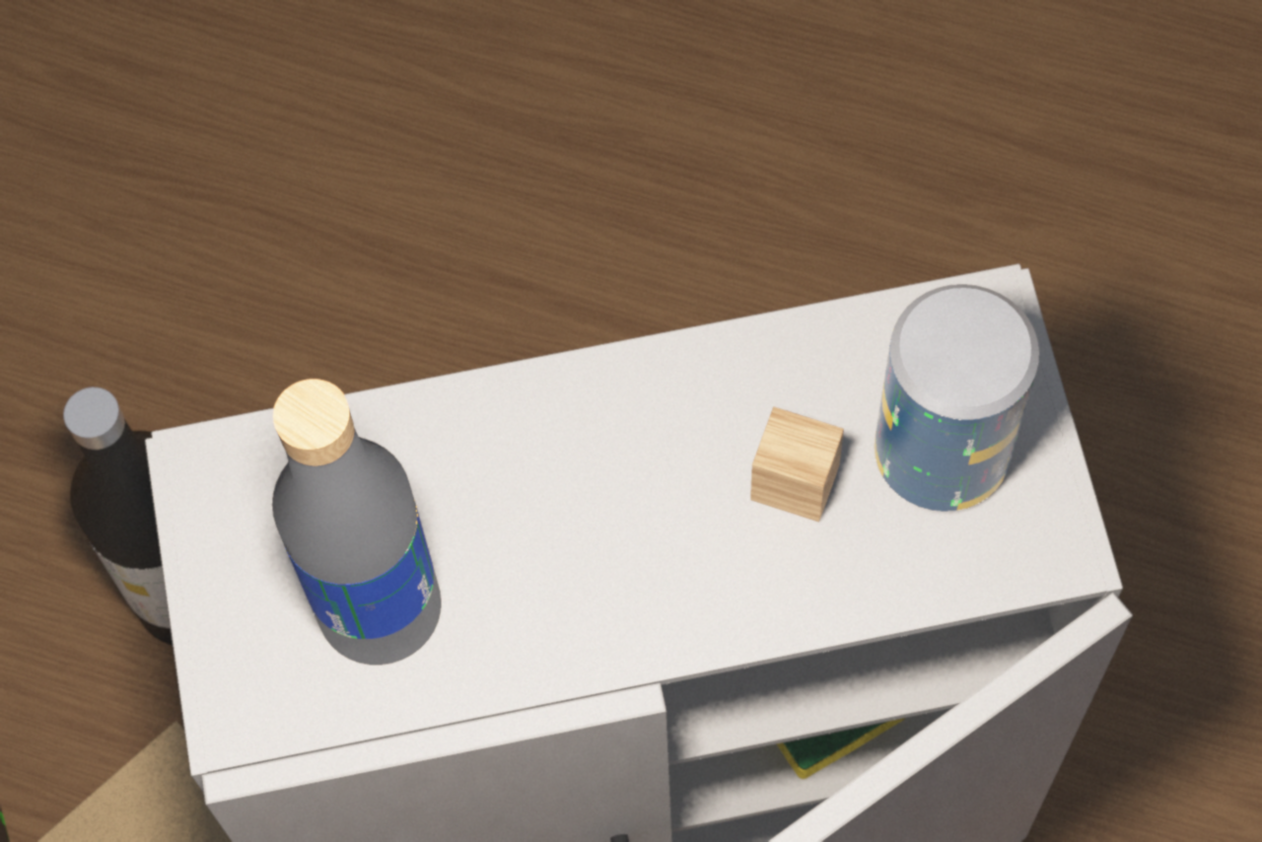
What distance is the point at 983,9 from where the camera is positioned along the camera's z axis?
6.073ft

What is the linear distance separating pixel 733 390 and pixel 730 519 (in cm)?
6.8

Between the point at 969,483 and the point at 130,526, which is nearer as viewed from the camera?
the point at 969,483

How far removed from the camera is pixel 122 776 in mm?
1614

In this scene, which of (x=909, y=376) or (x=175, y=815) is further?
(x=175, y=815)

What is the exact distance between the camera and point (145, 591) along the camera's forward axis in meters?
1.574

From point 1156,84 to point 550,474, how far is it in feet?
2.490

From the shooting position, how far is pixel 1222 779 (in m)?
1.623

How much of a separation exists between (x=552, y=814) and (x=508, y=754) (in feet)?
0.413

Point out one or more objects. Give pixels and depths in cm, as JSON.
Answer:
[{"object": "can", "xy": [953, 396], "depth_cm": 112.3}, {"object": "block", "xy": [796, 463], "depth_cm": 119.4}]

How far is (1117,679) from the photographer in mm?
1651

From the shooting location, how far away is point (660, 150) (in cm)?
181.2

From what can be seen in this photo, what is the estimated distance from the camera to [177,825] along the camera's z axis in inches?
63.01

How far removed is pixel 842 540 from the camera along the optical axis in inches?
48.33

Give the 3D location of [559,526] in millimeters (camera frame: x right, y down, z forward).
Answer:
(-34, 51, 1234)

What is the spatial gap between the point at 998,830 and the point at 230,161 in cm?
72.8

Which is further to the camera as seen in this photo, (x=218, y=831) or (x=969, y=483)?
(x=218, y=831)

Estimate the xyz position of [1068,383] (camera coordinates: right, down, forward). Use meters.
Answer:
(0.296, -0.026, 1.734)
